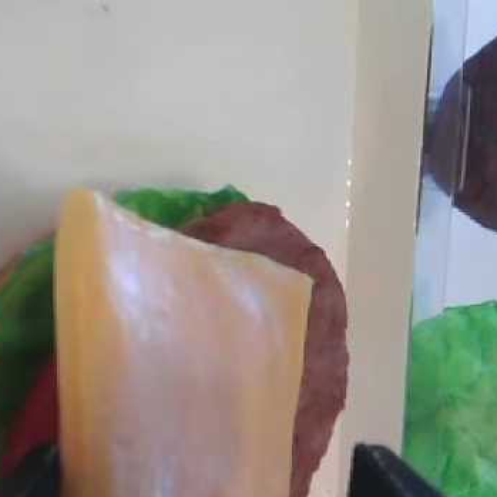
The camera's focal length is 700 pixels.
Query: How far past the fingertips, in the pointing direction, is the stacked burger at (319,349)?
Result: 68 mm.
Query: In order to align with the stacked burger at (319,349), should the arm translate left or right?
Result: Right.
